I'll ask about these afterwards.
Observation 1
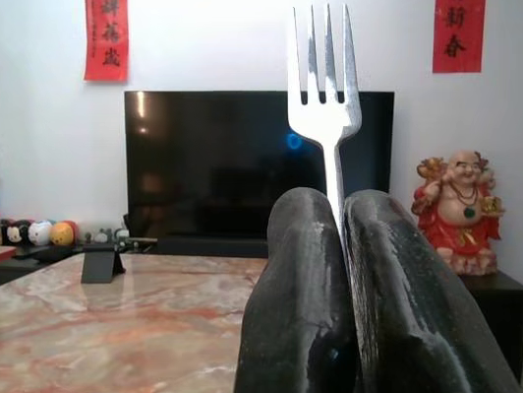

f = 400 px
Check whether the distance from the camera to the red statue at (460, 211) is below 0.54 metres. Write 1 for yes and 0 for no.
0
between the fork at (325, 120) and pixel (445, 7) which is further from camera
Pixel (445, 7).
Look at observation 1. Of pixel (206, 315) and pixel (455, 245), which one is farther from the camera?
Pixel (455, 245).
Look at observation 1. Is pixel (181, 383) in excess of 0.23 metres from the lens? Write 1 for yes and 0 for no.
1
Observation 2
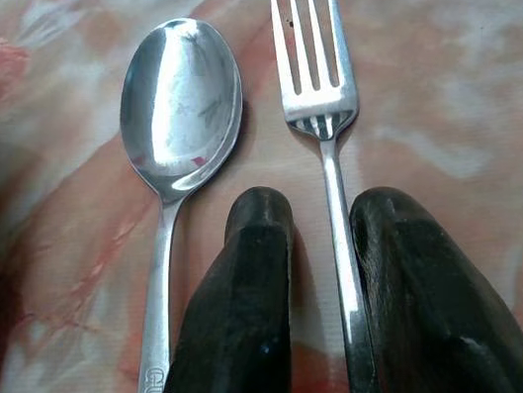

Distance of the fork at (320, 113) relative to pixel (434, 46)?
About 0.04 metres.
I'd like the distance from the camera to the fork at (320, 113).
About 0.11 metres.
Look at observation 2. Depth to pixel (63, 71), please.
About 0.16 metres.
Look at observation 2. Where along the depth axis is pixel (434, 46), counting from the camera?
About 0.12 metres.
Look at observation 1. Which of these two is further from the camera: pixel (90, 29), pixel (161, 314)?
Pixel (90, 29).
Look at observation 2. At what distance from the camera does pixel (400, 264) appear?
About 0.07 metres.
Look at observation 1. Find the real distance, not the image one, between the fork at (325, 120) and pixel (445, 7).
About 1.72 metres.
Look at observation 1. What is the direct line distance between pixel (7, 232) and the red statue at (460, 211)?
About 1.83 metres.
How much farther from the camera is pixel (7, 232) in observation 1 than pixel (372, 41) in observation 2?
1.61 metres.
